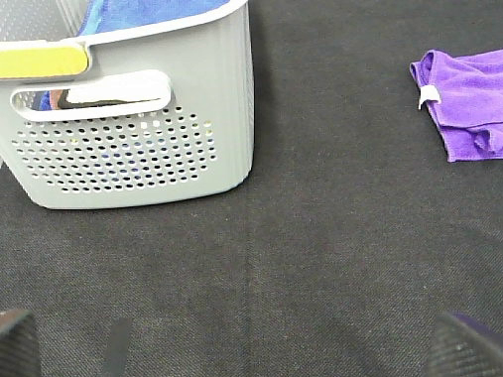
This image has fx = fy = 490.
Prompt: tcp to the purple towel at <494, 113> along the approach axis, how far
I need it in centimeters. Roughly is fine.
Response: 35 centimeters

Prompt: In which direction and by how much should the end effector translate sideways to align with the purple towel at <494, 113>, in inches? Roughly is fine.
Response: 10 inches right

